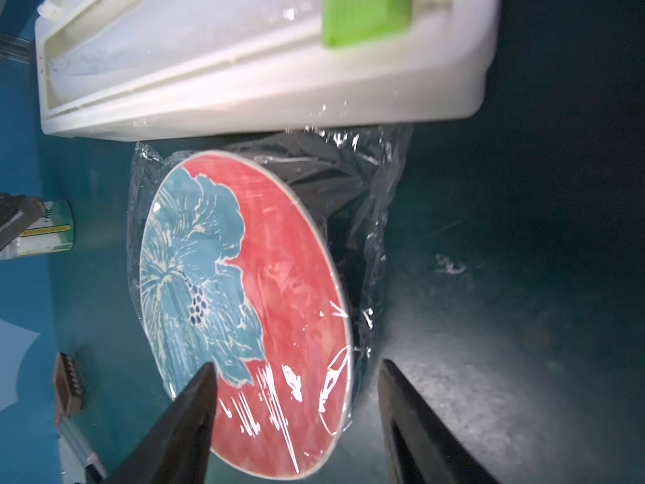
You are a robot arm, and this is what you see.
In this photo, is the gripper on the left or the right side of the small green slider at [356, 21]?
[1] left [2] right
1

to avoid bumping into the plastic wrap at [257, 269], should the gripper go left or right?
[1] left [2] right
2

If someone dragged the small green slider at [356, 21] to the plastic wrap at [257, 269], would that drag bring the object closer to the camera or farther from it?
[1] closer [2] farther
2

The plastic wrap at [257, 269] stays where it is. Does the small green slider at [356, 21] need to move up or down in the image to get there?
[1] down [2] up
1

